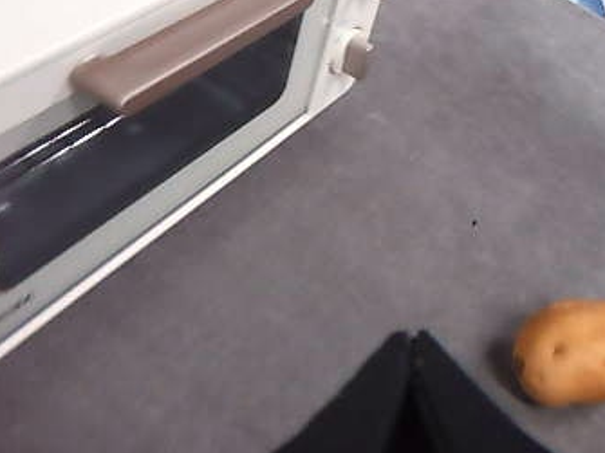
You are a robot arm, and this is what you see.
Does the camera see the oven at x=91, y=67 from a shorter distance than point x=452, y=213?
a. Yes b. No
a
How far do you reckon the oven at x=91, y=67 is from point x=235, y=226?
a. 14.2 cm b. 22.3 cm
b
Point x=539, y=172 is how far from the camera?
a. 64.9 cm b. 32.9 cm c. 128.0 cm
a
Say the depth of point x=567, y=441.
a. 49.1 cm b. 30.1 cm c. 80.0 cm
a
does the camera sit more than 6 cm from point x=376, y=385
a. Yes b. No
a
